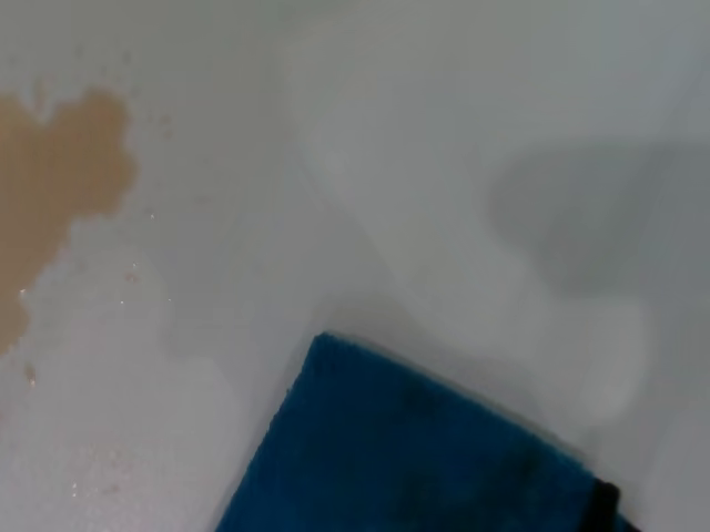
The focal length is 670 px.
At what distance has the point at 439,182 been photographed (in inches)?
9.63

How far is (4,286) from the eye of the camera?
22.8 centimetres

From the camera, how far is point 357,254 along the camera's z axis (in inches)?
9.38

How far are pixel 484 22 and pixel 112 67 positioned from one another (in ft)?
0.452

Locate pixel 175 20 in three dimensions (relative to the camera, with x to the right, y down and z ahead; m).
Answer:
(-0.068, -0.090, 0.246)

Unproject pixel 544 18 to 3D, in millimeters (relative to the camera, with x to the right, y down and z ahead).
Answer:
(69, -95, 259)

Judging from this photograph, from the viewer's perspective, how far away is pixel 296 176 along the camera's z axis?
0.241 meters

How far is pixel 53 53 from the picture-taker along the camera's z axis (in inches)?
9.46

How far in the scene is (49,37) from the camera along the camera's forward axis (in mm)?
241

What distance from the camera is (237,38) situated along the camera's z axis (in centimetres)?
24.7

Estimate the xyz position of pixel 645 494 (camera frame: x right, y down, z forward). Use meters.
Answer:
(0.096, 0.078, 0.232)

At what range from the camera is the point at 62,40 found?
9.50 inches

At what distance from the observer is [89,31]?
0.796 feet
